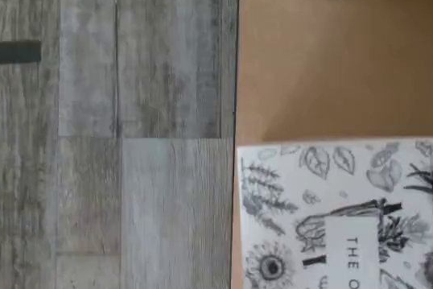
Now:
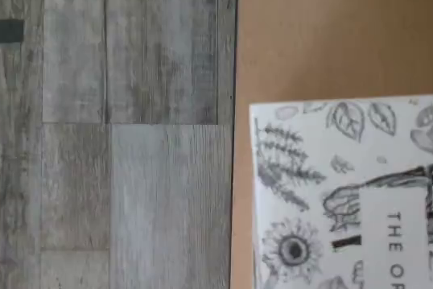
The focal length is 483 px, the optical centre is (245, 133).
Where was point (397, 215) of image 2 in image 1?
[355, 239]
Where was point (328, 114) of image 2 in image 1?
[301, 156]
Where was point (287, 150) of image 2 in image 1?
[267, 185]
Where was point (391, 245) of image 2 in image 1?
[350, 263]
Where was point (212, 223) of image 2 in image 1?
[215, 230]
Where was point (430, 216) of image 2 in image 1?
[381, 241]
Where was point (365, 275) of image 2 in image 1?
[329, 288]
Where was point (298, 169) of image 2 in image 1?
[276, 201]
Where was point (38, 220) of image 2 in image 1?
[54, 227]
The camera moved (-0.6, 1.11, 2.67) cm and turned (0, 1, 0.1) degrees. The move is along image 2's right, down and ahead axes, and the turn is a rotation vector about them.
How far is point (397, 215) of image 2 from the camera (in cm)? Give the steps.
Match in image 1: (355, 239)
Lens distortion: small
With the camera's turn undone = (355, 239) rotated by (0, -1, -0.1) degrees = (346, 238)
Shift in x = 346 - 397 = -51 px
Pixels from centre = 346 - 245 = 101 px
Depth = (focal length · move right - pixels from centre · move ahead) / shift = (483 · (-0.6) - 101 · 2.67) / (-51) = (-289.8 - 269.67) / (-51) = -559.47 / (-51) = 11.0 cm
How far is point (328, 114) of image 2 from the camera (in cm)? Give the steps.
Match in image 1: (301, 156)
Lens distortion: small
With the camera's turn undone = (301, 156) rotated by (0, -1, -0.1) degrees = (293, 156)
Shift in y = 156 - 114 = 42 px
Pixels from centre = 156 - 133 = 23 px
Depth = (focal length · move down - pixels from centre · move ahead) / shift = (483 · 1.11 - 23 · 2.67) / 42 = (536.13 - 61.41) / 42 = 474.72 / 42 = 11.3 cm
